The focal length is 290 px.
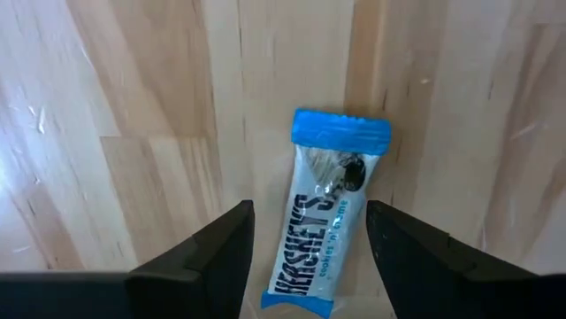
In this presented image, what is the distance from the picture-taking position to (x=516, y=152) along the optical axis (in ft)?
0.35

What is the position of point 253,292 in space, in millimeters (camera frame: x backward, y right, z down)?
(-143, -16, 65)

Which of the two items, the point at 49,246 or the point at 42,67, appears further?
the point at 49,246

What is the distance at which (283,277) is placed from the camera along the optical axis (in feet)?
0.41

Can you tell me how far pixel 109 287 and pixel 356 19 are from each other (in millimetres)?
89

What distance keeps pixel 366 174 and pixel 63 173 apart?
0.12 m

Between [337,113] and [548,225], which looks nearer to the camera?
[337,113]

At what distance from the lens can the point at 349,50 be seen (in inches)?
3.55

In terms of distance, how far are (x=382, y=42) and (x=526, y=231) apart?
10.9 cm

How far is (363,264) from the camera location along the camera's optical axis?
0.13 m

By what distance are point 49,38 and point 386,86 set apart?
0.355 ft

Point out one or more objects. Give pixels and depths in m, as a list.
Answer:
- blue-and-white candy bar [325, 232]: 0.113 m

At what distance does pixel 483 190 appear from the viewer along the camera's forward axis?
11.6cm

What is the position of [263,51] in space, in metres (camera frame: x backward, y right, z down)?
(-0.090, -0.007, -0.035)

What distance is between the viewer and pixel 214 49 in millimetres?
90

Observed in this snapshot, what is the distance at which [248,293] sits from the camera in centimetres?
14.3

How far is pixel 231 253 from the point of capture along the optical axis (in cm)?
7.6

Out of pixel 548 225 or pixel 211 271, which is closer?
pixel 211 271
